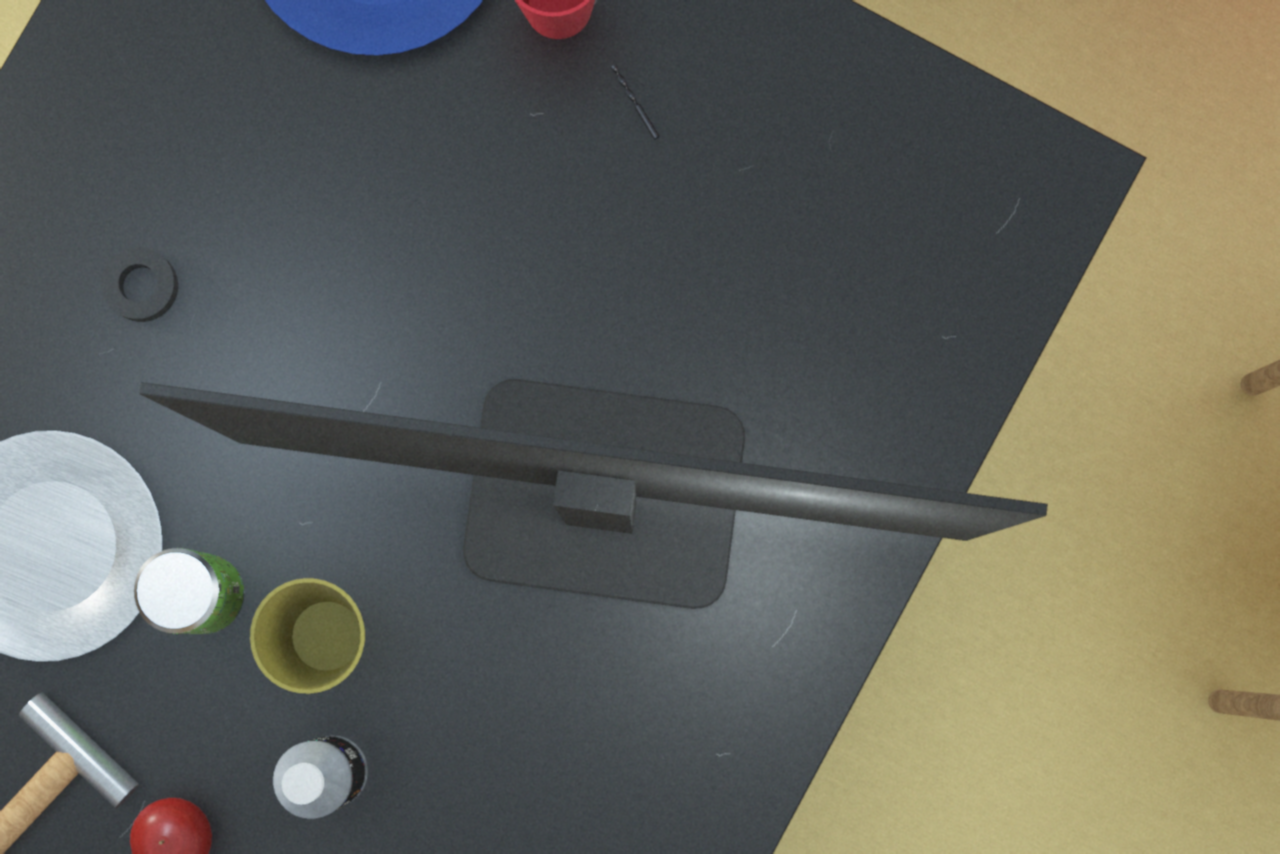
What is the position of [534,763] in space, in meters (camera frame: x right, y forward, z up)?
(-0.087, 1.852, -0.277)

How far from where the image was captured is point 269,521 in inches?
73.68

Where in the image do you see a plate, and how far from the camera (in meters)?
[69, 544], 1.866 meters

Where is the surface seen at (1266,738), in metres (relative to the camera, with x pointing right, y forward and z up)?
(0.739, 2.653, -0.368)

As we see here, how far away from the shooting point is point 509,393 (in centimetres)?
187.1

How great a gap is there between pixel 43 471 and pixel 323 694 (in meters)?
0.298

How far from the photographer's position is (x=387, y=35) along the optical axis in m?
1.894

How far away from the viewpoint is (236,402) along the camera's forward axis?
143.7cm

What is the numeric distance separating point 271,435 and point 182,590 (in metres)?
0.172

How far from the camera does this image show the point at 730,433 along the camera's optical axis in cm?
186.8

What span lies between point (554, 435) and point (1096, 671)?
104.0 centimetres

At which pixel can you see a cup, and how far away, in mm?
(307,635), 1858 mm

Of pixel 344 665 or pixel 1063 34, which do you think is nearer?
pixel 344 665

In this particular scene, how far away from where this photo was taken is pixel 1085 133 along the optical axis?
1.901 metres

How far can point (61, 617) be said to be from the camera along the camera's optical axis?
73.14 inches

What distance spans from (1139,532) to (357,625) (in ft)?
3.820

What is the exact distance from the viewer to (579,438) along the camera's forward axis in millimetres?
1867
